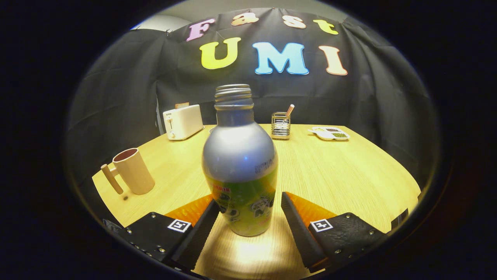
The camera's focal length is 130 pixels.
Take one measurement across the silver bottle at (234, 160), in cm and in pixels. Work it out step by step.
Actual span ≈ 5.6 cm
Opposite edges: (202, 160), (277, 160)
Span in pixels = 277 - 202 = 75 px
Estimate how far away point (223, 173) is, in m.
0.081
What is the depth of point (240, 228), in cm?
11.7
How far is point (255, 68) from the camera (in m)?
0.653
